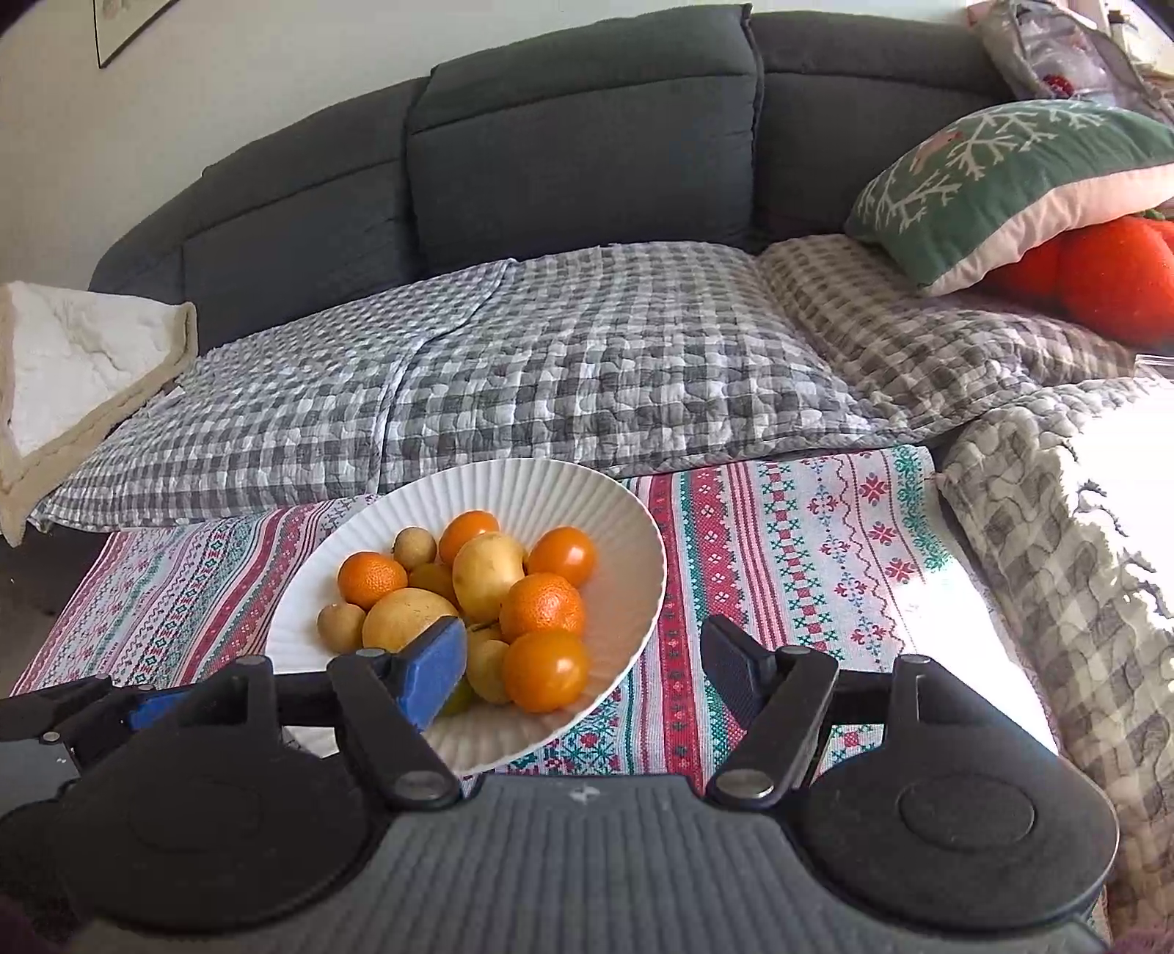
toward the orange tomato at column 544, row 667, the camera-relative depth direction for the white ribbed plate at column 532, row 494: closer
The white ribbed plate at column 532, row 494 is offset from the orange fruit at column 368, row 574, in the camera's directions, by 8.1 cm to the right, 4.1 cm up and 5.4 cm forward.
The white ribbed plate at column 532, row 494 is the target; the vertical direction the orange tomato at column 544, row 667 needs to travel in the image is up.
